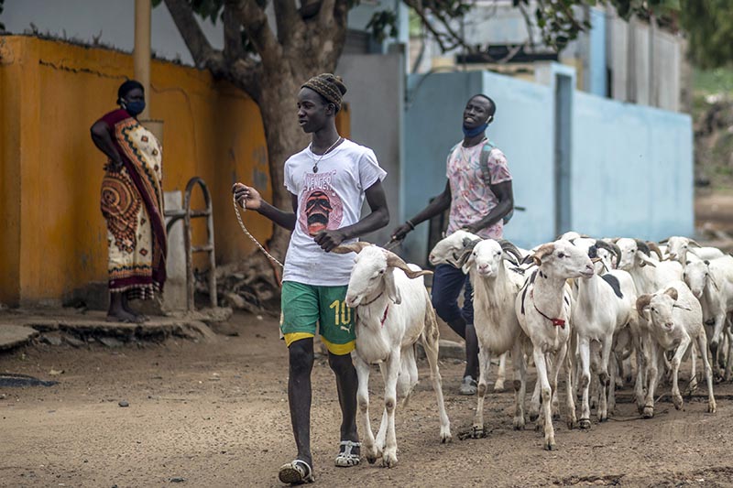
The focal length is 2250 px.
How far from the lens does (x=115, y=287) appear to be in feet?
65.3

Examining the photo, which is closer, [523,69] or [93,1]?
[93,1]

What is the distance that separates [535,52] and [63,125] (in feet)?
86.1

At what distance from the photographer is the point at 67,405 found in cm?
1575

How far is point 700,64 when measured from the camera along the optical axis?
2294 inches

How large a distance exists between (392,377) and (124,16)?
43.2ft

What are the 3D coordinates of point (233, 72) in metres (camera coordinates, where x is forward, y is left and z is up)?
(24.47, 1.45, 1.87)

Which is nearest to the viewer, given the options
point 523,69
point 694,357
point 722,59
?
point 694,357

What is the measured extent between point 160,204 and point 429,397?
471 centimetres

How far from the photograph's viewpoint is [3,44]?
20308mm

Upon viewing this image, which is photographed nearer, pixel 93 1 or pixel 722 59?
pixel 93 1

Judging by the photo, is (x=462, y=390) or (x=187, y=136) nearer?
(x=462, y=390)

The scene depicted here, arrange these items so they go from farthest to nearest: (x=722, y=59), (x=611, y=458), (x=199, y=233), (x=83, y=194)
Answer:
1. (x=722, y=59)
2. (x=199, y=233)
3. (x=83, y=194)
4. (x=611, y=458)

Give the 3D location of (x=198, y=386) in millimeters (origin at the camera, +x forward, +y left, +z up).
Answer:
(17418, 1304, -1109)

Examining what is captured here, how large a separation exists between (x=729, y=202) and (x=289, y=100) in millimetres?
45345

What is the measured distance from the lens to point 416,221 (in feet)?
52.1

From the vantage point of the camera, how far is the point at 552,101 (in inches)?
1427

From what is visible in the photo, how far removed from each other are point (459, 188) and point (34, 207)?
546 cm

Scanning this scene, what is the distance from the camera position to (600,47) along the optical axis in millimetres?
45632

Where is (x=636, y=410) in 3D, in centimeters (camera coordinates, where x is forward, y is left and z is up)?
(1575, -189, -117)

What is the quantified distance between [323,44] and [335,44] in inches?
12.4

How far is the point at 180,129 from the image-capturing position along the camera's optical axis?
82.8ft

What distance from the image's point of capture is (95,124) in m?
19.5
